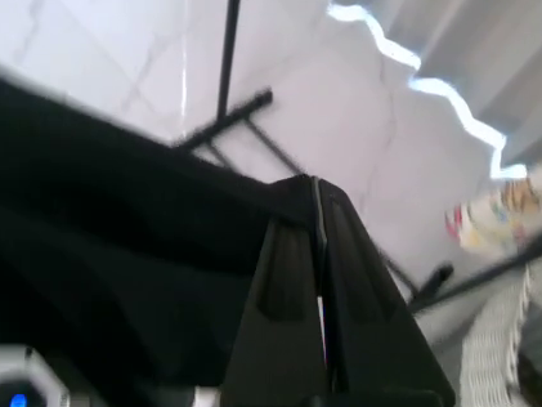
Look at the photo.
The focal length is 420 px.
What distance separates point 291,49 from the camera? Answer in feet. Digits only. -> 4.5
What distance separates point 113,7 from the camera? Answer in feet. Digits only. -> 4.3
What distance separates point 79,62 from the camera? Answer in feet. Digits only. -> 3.9
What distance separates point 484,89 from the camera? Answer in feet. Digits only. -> 4.2
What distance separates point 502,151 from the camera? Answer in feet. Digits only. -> 4.3
